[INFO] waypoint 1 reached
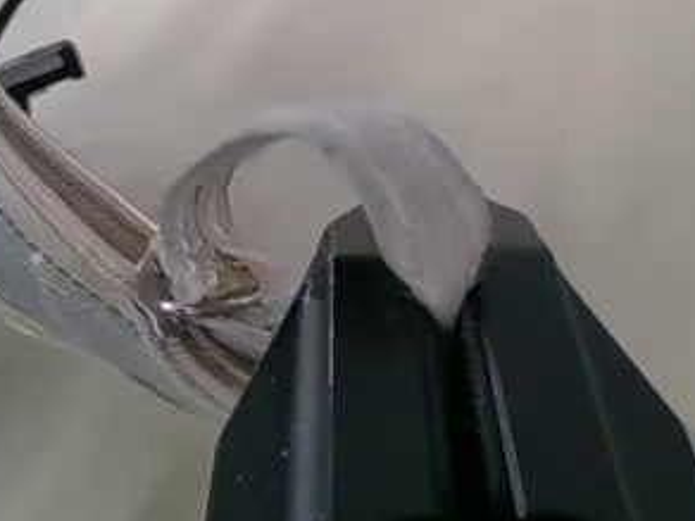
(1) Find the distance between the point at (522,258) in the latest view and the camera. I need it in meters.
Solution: 0.075
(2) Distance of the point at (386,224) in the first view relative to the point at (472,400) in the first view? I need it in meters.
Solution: 0.016
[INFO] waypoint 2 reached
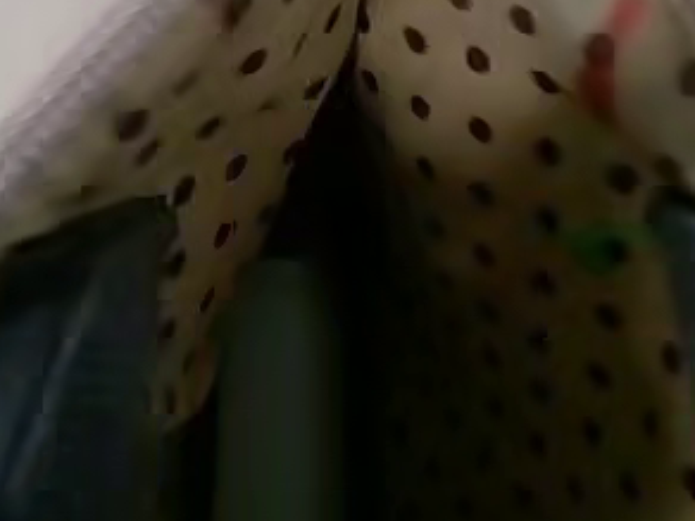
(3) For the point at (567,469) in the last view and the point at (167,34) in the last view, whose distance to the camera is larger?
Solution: point at (567,469) in the last view
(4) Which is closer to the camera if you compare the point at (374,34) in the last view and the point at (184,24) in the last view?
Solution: point at (184,24) in the last view
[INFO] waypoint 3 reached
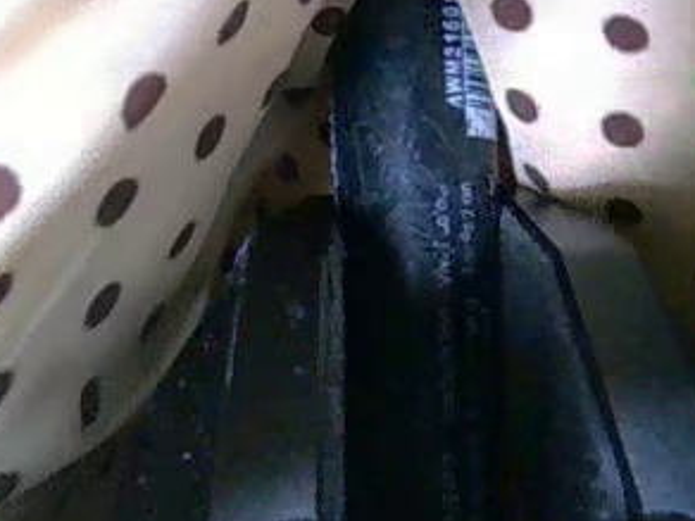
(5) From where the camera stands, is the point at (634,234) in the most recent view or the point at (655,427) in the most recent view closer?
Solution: point at (655,427) in the most recent view
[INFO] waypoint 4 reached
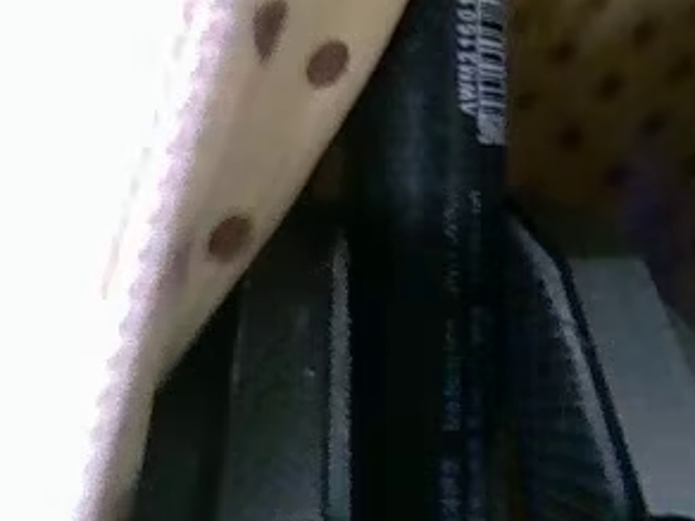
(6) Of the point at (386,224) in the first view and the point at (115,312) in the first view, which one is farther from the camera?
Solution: point at (115,312) in the first view
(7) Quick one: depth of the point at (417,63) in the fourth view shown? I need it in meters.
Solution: 0.084
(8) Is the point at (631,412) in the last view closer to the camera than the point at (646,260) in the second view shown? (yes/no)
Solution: Yes.
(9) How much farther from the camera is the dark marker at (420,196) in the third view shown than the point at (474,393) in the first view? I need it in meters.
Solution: 0.023
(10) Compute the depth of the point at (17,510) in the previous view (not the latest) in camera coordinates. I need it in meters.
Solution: 0.087
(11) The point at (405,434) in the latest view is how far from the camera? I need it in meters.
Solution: 0.086
